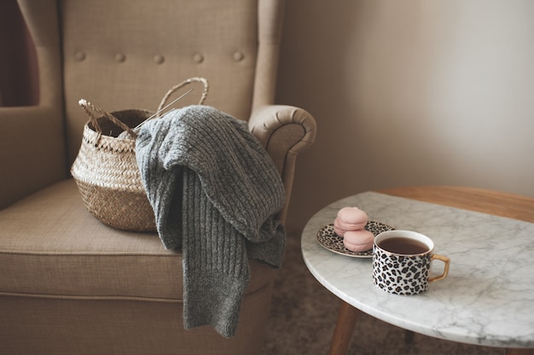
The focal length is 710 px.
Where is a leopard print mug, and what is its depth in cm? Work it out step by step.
Pixel: (404, 262)
Edges: (373, 253), (447, 273)
Span in the image = √((447 − 373)² + (273 − 253)²) = 77 px
Physical span ≈ 12.1 cm
Depth = focal length × physical span / span in the image = 710 × 12.1 / 77 = 111.6 cm
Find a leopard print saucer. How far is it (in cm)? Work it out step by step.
Pixel: (338, 241)
Edges: (319, 243), (393, 229)
Span in the image = √((393 − 319)² + (243 − 229)²) = 75 px
Physical span ≈ 13.7 cm
Depth = focal length × physical span / span in the image = 710 × 13.7 / 75 = 129.7 cm
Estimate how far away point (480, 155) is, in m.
1.86
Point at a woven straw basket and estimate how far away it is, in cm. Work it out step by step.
Pixel: (117, 165)
Edges: (107, 223), (127, 110)
Span in the image = √((127 − 107)² + (223 − 110)²) = 115 px
Physical span ≈ 22.2 cm
Depth = focal length × physical span / span in the image = 710 × 22.2 / 115 = 137.1 cm
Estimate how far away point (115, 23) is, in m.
1.82
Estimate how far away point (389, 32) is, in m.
1.88
